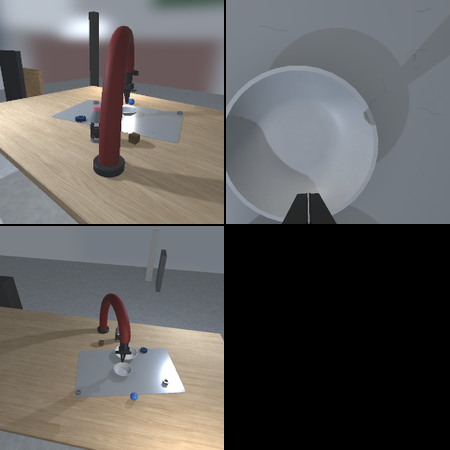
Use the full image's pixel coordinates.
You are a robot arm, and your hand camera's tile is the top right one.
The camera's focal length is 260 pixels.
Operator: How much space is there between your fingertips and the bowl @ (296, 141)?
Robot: Approximately 2.4 in.
